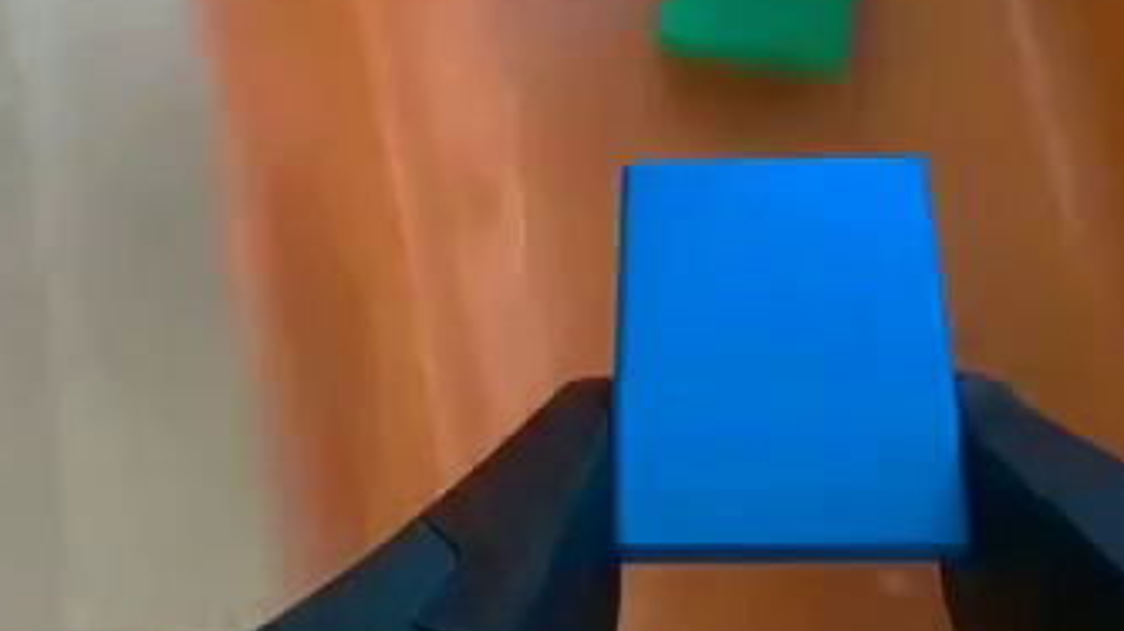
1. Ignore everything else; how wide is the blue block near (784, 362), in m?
0.029 metres
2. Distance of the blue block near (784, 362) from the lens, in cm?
9.8 centimetres
